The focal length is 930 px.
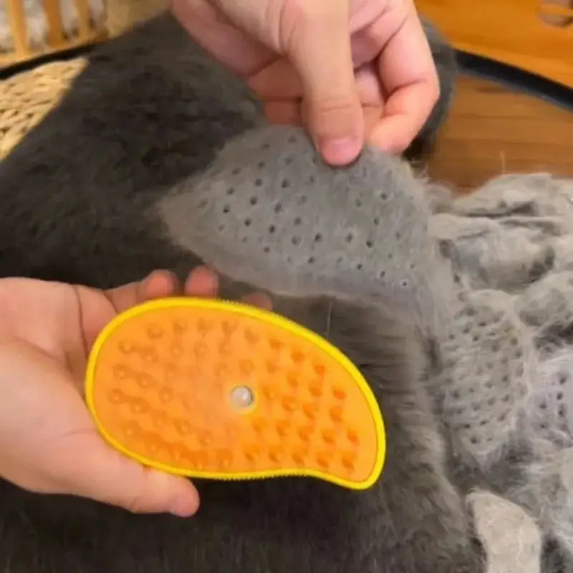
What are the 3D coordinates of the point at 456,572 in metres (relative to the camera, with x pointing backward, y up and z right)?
(-0.43, -0.13, 0.08)

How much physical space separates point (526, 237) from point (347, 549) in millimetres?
241

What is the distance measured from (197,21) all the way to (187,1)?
13 mm

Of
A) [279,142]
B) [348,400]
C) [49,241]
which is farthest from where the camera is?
[49,241]

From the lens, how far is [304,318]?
45 centimetres

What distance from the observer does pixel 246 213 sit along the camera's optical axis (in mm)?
451

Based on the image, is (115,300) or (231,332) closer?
(231,332)

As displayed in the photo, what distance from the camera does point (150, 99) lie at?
0.59m

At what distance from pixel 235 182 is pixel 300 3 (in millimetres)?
93

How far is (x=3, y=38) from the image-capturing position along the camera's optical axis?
0.72m

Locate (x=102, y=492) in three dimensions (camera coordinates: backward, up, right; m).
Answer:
(-0.42, -0.09, -0.08)

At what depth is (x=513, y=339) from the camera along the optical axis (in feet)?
1.64

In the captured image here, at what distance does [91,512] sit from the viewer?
0.45 metres

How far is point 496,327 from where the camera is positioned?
1.65 feet

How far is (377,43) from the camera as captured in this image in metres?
0.54

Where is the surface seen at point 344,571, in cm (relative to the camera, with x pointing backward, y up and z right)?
(-43, -13, 3)

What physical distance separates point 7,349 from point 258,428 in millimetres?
126

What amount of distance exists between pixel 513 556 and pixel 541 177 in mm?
276

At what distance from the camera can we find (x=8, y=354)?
43cm

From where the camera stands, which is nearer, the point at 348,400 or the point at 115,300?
the point at 348,400

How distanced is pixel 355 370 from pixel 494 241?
21 cm

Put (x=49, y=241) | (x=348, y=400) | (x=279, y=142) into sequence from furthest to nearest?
(x=49, y=241) → (x=279, y=142) → (x=348, y=400)

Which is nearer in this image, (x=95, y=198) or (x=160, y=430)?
(x=160, y=430)
